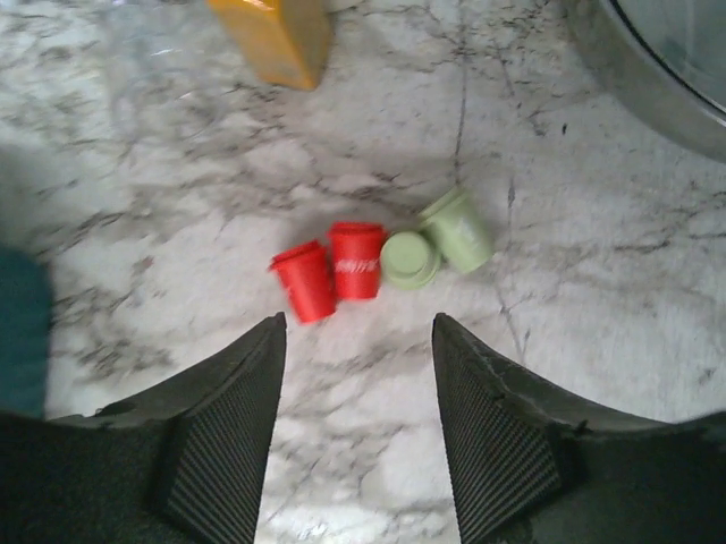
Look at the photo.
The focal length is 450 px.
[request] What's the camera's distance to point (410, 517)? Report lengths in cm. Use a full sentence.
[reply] The distance from the camera to point (410, 517) is 26.4 cm.
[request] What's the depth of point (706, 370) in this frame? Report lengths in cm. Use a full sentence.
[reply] The distance from the camera to point (706, 370) is 25.1 cm.
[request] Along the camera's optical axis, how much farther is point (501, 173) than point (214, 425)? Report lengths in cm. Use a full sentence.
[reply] Relative to the camera, point (501, 173) is deeper than point (214, 425) by 18.7 cm.
